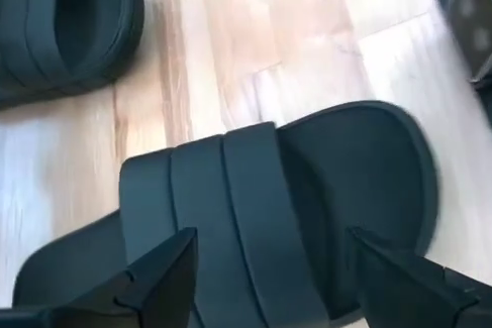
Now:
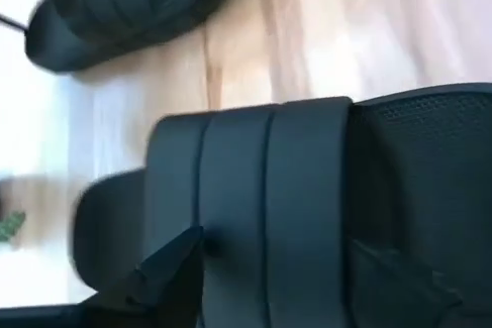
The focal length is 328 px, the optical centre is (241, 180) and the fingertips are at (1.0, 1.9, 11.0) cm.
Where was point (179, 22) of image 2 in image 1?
[92, 81]
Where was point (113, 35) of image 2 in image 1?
[29, 86]
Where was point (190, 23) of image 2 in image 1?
[101, 83]
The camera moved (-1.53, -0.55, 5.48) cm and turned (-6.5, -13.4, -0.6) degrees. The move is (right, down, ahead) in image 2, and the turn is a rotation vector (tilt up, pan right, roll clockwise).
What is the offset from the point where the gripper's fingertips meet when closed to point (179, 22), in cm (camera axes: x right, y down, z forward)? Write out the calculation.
Same point in image 1: (92, 81)
Lens distortion: small
Corrected for the turn = (92, 81) rotated by (6.5, 13.4, 0.6) degrees = (174, 47)
Shift in y = 47 - 22 = 25 px
Pixels from centre = 47 - 180 = -133 px
Depth = (focal length · move down - pixels from centre · move ahead) / shift = (328 · (-0.55) - (-133) · 5.48) / 25 = (-180.4 - (-728.84)) / 25 = 548.44 / 25 = 21.9 cm
Right of the camera = (x - centre x) · depth / focal length = (179 - 241) · 21.9 / 328 = -4.1 cm
Down from the camera = (y - centre y) · depth / focal length = (22 - 180) · 21.9 / 328 = -10.5 cm
From the fingertips = (right, down, depth) - fingertips = (-4.1, -10.5, 21.9) - (1.0, 1.9, 11.0) = (-5.1, -12.4, 10.9) cm
Would the fingertips close on that exact spot? no
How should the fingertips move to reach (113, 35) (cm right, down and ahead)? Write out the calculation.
Same point in image 1: (29, 86)
Lens distortion: small
Corrected for the turn = (29, 86) rotated by (6.5, 13.4, 0.6) degrees = (121, 56)
Shift in y = 56 - 35 = 21 px
Pixels from centre = 56 - 180 = -124 px
Depth = (focal length · move down - pixels from centre · move ahead) / shift = (328 · (-0.55) - (-124) · 5.48) / 21 = (-180.4 - (-679.52)) / 21 = 499.12 / 21 = 23.8 cm
Right of the camera = (x - centre x) · depth / focal length = (113 - 241) · 23.8 / 328 = -9.3 cm
Down from the camera = (y - centre y) · depth / focal length = (35 - 180) · 23.8 / 328 = -10.5 cm
From the fingertips = (right, down, depth) - fingertips = (-9.3, -10.5, 23.8) - (1.0, 1.9, 11.0) = (-10.3, -12.4, 12.8) cm
Would the fingertips close on that exact spot? no
